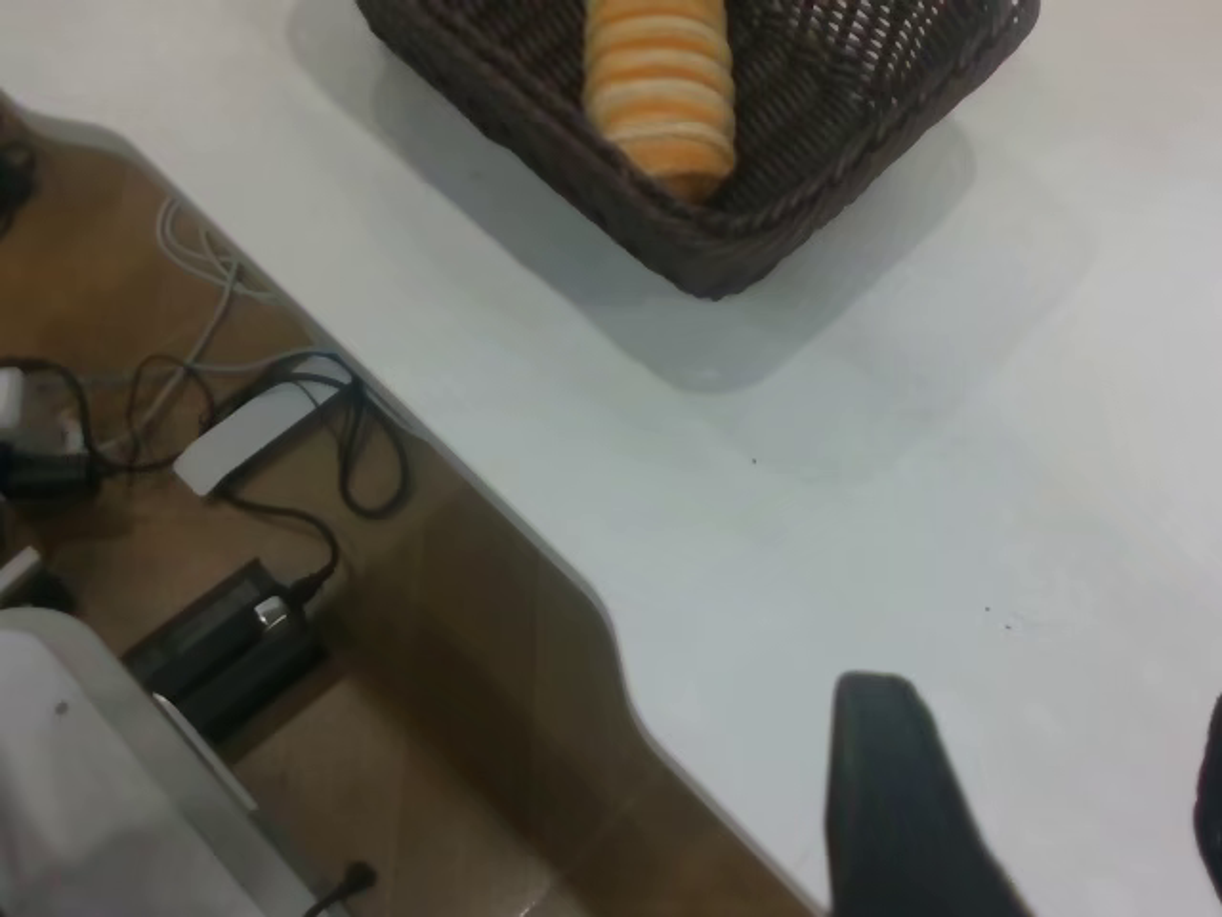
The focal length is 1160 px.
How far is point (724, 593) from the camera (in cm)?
44.4
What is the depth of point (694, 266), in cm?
42.4
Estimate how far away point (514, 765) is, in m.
1.312
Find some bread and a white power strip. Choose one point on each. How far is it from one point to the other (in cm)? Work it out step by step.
Bread: at (659, 77), depth ≈ 48.0 cm
White power strip: at (270, 415), depth ≈ 150.9 cm
Gap in the image plane ≈ 46.1 cm
Depth gap = 150.9 - 48.0 = 102.9 cm
Distance = √(gap in the image plane² + depth gap²) = √(46.1² + 102.9²) = 112.8 cm
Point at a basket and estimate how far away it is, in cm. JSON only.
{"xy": [842, 81], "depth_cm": 54.0}
